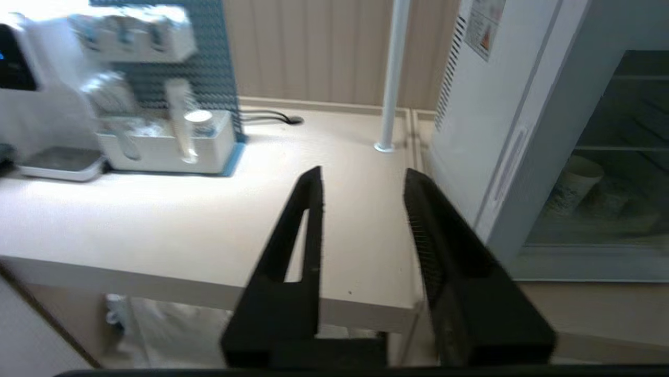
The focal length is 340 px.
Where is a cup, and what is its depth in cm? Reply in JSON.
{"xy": [575, 183], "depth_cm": 60.2}
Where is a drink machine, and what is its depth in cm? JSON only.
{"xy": [31, 104], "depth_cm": 78.6}
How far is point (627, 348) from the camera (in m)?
0.53
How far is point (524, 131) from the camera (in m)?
0.42
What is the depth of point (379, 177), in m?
0.81
